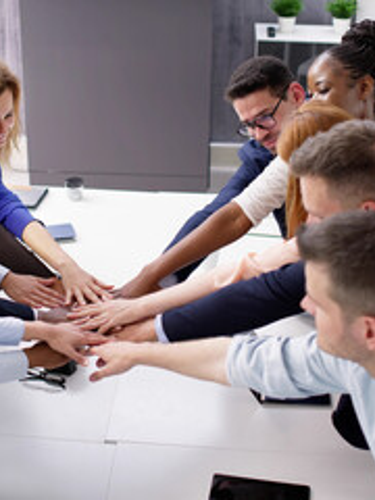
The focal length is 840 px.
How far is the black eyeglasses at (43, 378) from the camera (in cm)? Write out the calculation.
Endpoints: (20, 379), (66, 389)
Real size ≈ 10.9 cm
Apparent size = √((66 - 20)² + (389 - 379)²) = 47 px
Depth = focal length · real size / apparent size = 840 · 10.9 / 47 = 194.8 cm
